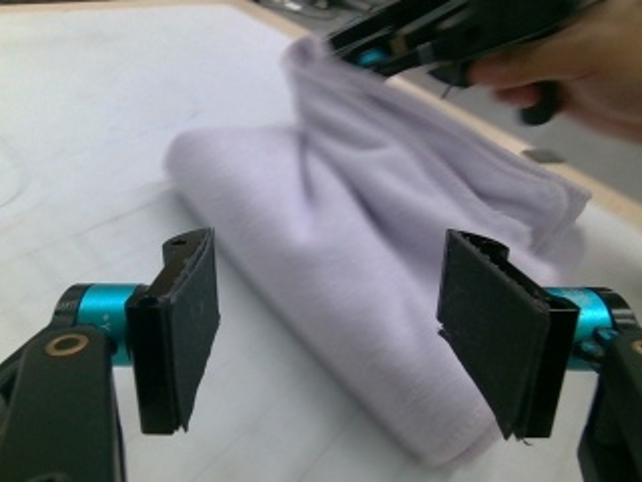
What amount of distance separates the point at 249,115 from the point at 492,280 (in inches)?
10.71

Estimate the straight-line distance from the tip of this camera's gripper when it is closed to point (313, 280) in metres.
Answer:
0.061

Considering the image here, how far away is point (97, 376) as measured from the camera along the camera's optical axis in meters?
0.058

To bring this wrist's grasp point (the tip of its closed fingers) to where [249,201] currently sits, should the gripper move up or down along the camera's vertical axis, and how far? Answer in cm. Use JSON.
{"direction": "up", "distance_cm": 2.5}

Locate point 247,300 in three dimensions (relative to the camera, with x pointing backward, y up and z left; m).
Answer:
(-0.196, -0.027, 0.034)

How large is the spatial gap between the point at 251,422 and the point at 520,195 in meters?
0.160

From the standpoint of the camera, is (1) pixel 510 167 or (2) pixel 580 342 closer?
(2) pixel 580 342

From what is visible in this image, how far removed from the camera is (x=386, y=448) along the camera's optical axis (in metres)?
0.165

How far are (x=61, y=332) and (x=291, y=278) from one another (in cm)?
11.7

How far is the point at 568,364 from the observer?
7.7cm

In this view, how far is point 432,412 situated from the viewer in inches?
6.04

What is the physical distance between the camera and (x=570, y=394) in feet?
0.695

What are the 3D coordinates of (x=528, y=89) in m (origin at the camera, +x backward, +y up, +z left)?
(-0.267, 0.090, -0.122)

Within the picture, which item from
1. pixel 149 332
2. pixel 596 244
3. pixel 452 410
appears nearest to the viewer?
pixel 149 332

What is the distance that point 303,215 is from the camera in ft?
0.624

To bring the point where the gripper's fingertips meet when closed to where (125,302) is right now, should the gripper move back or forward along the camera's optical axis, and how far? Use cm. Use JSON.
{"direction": "back", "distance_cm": 4.1}

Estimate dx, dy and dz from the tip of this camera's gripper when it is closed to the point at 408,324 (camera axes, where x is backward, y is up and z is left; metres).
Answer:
(-0.051, -0.024, -0.032)

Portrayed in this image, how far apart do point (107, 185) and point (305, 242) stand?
120 millimetres

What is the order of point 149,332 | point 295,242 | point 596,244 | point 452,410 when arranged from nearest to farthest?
point 149,332, point 452,410, point 295,242, point 596,244

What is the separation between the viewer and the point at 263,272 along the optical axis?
18.7cm

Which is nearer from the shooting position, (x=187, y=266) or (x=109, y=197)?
(x=187, y=266)

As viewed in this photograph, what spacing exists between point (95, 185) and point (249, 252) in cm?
9.9

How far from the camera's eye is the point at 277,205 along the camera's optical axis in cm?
18.9

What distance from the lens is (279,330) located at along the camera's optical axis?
18.9cm

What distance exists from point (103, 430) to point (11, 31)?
39.1 cm

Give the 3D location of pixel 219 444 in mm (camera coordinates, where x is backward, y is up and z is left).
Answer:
(-147, -70, 35)

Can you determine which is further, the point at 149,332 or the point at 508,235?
the point at 508,235
